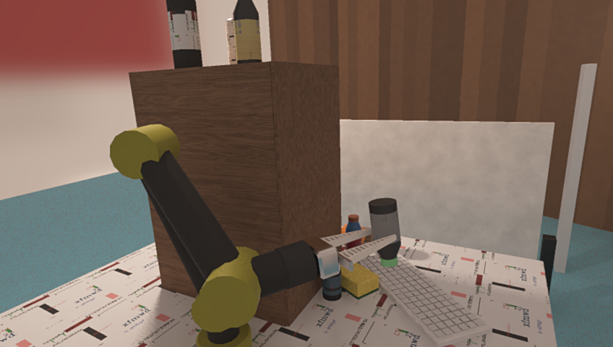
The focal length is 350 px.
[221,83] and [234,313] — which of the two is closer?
[234,313]

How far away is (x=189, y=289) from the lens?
864 millimetres

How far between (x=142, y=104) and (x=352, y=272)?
0.63 m

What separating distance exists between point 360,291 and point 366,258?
0.18m

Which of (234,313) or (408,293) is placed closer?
(234,313)

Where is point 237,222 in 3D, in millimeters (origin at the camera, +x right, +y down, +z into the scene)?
(-145, 102, 739)

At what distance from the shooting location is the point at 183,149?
29.93 inches

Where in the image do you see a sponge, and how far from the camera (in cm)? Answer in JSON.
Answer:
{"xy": [359, 281], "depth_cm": 83.2}

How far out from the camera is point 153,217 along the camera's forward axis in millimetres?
863

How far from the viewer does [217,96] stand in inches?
26.98

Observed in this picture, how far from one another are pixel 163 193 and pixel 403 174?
104.3cm

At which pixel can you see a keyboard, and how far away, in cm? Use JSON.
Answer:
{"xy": [426, 303], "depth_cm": 77.9}

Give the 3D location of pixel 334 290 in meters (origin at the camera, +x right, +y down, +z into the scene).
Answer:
(0.065, 0.274, 0.822)

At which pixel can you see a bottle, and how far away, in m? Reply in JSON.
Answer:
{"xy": [385, 228], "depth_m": 0.593}

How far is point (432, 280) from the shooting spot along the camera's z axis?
871 millimetres

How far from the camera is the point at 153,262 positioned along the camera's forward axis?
3.442 ft

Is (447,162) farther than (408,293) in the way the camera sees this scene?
Yes

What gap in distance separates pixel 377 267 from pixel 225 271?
0.56 metres

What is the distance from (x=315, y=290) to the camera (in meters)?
0.85

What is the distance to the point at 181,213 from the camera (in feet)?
1.72
